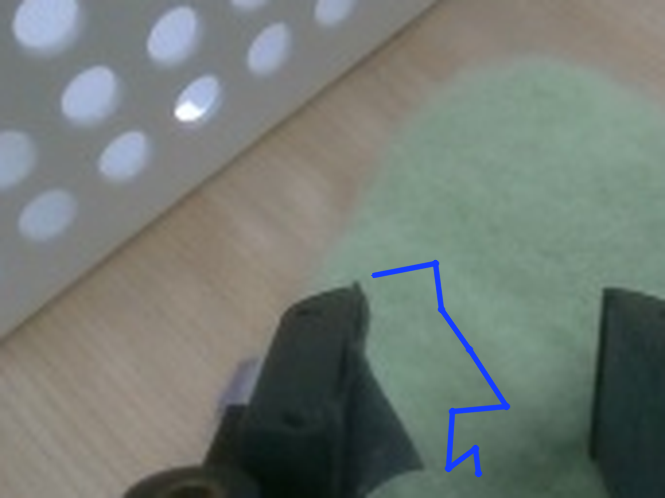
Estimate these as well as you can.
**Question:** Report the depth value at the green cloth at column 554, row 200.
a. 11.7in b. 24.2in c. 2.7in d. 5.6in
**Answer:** d

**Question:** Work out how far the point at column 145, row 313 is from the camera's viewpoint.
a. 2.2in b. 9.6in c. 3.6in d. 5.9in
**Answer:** d

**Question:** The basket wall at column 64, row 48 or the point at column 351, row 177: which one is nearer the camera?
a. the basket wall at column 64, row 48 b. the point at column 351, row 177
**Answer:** a

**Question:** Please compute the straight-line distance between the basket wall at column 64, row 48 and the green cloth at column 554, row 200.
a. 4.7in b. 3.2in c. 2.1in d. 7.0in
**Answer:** b

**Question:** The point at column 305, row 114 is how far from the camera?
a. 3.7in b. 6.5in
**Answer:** b

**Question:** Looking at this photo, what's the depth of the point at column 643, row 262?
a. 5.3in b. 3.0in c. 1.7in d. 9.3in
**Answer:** a

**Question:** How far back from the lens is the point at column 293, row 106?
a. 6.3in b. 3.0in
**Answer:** a

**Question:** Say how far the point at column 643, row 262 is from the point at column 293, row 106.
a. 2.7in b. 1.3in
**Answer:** a

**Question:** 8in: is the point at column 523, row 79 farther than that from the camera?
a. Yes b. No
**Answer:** b

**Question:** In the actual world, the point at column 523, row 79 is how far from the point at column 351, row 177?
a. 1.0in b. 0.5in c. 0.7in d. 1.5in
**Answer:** d

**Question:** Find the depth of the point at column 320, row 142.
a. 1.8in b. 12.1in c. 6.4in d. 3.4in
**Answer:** c

